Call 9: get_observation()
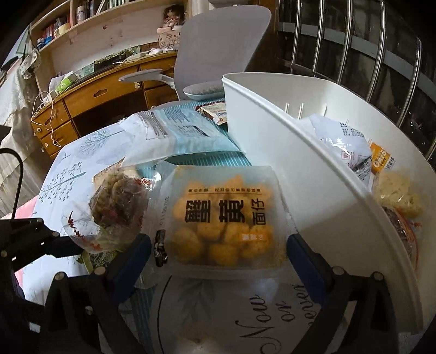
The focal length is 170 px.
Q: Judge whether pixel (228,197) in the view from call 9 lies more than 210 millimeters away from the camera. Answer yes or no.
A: no
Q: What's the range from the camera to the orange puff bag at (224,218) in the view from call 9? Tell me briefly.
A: 107 millimeters or so.
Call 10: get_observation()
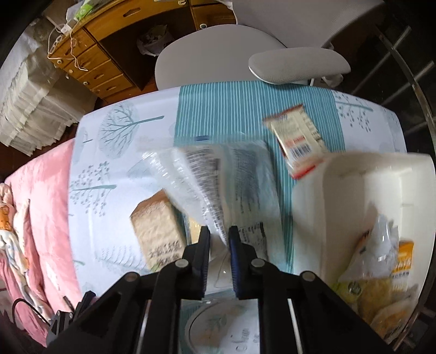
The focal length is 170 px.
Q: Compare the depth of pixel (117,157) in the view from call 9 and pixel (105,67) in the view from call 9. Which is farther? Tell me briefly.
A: Probably pixel (105,67) in the view from call 9.
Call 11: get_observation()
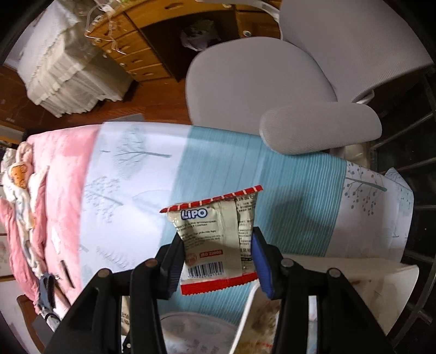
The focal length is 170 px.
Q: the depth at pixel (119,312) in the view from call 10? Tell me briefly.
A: Maybe 44 millimeters.
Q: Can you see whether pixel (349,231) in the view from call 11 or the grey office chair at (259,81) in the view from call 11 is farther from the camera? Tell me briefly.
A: Farther: the grey office chair at (259,81) in the view from call 11
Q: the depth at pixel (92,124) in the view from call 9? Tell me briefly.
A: That's 937 millimeters.
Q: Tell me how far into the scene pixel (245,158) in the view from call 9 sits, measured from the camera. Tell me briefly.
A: Somewhere near 204 millimeters.
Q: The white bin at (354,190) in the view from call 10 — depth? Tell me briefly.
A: Approximately 178 millimeters.
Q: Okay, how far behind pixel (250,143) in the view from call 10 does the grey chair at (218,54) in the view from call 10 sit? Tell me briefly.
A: It's 248 millimeters farther away.
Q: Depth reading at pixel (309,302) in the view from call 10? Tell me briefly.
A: I'd say 50 millimeters.
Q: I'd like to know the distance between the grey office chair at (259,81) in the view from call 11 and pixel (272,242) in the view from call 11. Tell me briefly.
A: approx 453 millimeters
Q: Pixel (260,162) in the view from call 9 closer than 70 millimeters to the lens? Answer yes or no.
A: no
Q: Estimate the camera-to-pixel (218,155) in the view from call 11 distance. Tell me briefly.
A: Somewhere near 231 millimeters.
